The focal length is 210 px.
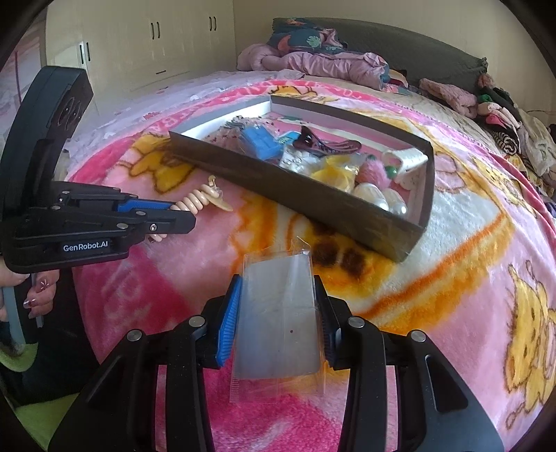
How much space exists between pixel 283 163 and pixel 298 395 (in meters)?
0.20

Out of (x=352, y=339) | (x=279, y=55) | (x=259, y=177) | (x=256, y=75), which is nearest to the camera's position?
(x=352, y=339)

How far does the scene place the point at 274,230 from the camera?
174 millimetres

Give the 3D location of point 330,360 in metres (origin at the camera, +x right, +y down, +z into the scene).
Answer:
(0.020, 0.049, 0.067)

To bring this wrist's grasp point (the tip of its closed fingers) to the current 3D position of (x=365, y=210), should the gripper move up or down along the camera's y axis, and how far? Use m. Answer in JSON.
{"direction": "up", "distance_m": 0.049}

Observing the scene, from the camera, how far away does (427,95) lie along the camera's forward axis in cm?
107.6

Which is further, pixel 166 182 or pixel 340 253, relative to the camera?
pixel 166 182

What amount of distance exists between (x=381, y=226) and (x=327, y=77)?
1.36 metres

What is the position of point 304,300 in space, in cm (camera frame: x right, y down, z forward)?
(1.4, 3.4, 9.7)

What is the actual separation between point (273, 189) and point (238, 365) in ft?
0.46

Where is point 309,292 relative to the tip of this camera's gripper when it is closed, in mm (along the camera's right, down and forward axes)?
(15, -5, -29)

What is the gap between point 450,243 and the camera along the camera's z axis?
0.497ft

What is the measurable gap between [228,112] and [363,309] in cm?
33.1

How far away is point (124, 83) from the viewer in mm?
1303

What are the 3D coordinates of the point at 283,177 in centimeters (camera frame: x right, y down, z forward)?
(0.6, -4.0, 16.6)

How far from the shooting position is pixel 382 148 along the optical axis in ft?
0.92

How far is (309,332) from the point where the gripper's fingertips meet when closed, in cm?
4.8

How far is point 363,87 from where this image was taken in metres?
0.88

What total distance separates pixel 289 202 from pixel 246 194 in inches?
1.79

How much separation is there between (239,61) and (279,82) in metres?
1.20

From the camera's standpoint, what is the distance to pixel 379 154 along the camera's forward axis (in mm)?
268

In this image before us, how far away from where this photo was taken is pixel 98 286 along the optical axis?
141mm

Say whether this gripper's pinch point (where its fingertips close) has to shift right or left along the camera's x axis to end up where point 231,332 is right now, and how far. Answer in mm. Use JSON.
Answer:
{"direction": "left", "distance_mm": 21}

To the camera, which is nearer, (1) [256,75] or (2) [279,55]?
(1) [256,75]

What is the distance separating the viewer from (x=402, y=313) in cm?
11.9

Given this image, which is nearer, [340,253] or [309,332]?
[309,332]

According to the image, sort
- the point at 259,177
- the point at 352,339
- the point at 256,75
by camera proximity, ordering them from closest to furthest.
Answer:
the point at 352,339
the point at 259,177
the point at 256,75
